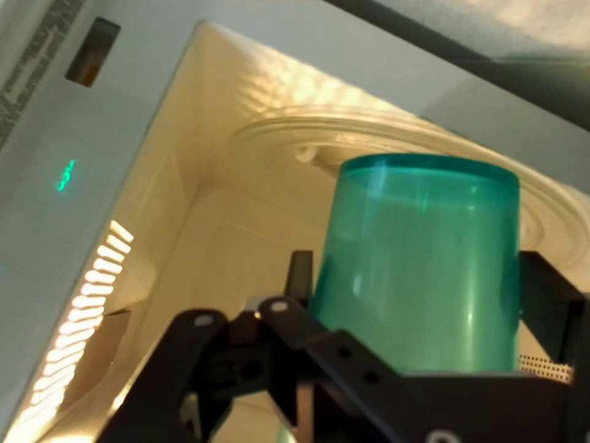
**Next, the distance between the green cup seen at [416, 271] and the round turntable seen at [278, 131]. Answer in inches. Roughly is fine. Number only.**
5

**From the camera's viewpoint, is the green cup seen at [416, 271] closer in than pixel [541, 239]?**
yes

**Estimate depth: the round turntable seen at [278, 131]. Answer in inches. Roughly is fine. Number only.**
10

